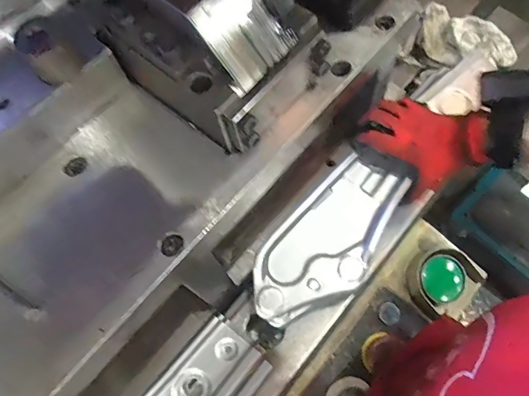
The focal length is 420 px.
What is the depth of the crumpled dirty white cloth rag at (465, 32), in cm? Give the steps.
Opposite edges: (417, 31), (514, 64)
Real size ≈ 17.1 cm
Size in pixels = √((514 − 417)² + (64 − 31)²) = 102 px
Distance from the camera = focal length × real size / size in pixels = 420 × 17.1 / 102 = 70.4 cm
